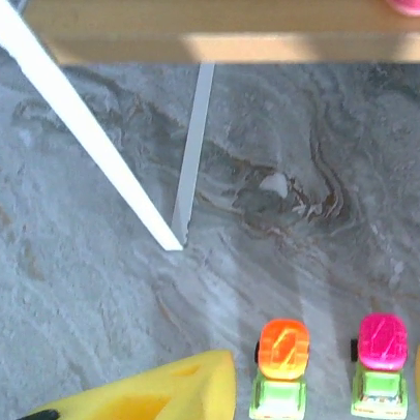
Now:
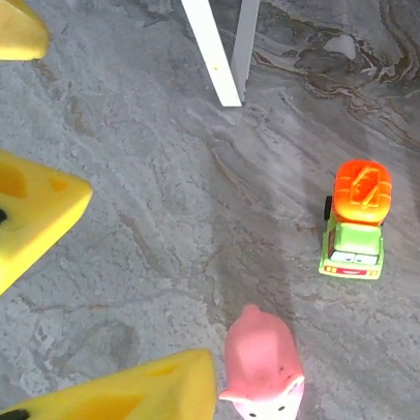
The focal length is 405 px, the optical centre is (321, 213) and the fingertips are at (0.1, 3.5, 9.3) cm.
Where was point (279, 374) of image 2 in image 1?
out of view
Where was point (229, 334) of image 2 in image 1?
out of view
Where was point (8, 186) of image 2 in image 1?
out of view
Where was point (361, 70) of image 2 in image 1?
[292, 209]
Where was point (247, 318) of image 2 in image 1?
out of view
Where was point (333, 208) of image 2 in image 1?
[259, 364]
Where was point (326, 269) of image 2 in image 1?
[255, 416]
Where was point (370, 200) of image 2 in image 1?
[289, 360]
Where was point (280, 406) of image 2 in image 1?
out of view
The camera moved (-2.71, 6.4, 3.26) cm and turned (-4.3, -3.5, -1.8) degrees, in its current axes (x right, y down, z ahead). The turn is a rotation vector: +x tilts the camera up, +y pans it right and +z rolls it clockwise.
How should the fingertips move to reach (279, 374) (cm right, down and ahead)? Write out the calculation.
Same point in image 1: out of view, so can't triangulate
Estimated depth: about 15.9 cm
Right of the camera = (x - centre x) * depth / focal length = (279 - 321) * 15.9 / 405 = -1.6 cm
Down from the camera = (y - centre y) * depth / focal length = (374 - 213) * 15.9 / 405 = 6.3 cm
Offset = (right, down, depth) - fingertips = (-1.6, 6.3, 15.9) - (0.1, 3.5, 9.3) = (-1.7, 2.8, 6.6) cm
If I closed now, would that point be between the fingertips? no
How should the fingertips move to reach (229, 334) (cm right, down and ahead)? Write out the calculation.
Same point in image 1: out of view, so can't triangulate
Estimated depth: about 16.9 cm
Right of the camera = (x - centre x) * depth / focal length = (229 - 321) * 16.9 / 405 = -3.8 cm
Down from the camera = (y - centre y) * depth / focal length = (334 - 213) * 16.9 / 405 = 5.0 cm
Offset = (right, down, depth) - fingertips = (-3.8, 5.0, 16.9) - (0.1, 3.5, 9.3) = (-3.9, 1.5, 7.6) cm
If I closed now, would that point be between the fingertips? no
